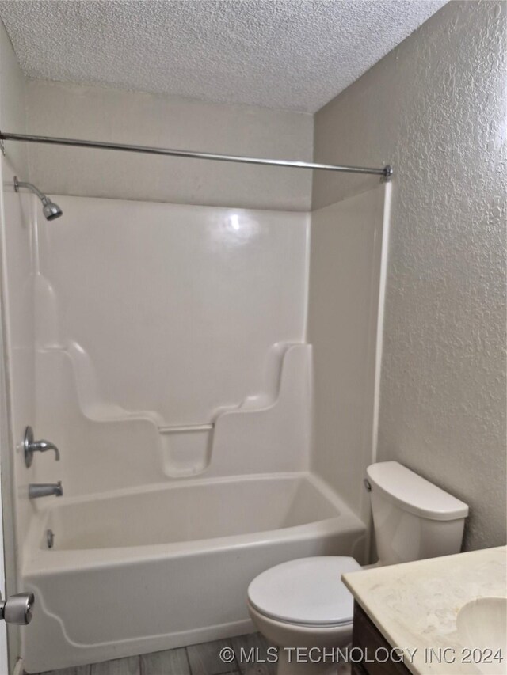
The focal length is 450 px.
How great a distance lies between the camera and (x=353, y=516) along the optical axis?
6.70 feet

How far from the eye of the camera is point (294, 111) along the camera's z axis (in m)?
2.50

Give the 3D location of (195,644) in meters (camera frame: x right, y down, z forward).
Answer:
(-0.24, 1.27, 1.85)

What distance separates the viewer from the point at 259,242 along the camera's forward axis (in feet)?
8.29

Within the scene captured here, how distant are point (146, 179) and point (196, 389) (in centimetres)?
115

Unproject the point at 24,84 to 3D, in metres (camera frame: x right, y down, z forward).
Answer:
(-1.08, -1.19, 2.11)

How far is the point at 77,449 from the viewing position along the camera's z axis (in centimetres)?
226

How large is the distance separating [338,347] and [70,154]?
164 cm

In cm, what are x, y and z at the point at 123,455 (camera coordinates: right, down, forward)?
(-68, 61, 232)

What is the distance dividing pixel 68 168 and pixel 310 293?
1428 mm

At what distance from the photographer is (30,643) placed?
1.70m

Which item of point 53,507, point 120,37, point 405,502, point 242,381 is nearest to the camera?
point 405,502

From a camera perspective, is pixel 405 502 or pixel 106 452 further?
pixel 106 452

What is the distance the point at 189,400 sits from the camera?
2.49m

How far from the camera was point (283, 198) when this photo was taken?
2.58 metres

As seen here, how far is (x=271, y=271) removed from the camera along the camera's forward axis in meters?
2.56

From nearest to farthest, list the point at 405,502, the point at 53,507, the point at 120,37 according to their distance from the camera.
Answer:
the point at 405,502 < the point at 120,37 < the point at 53,507

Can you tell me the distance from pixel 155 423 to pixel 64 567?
0.83 m

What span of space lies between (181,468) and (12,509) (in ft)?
3.31

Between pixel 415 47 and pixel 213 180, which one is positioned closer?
pixel 415 47

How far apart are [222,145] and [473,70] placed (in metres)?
1.38

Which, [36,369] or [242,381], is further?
[242,381]

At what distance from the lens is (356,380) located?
2.08 meters
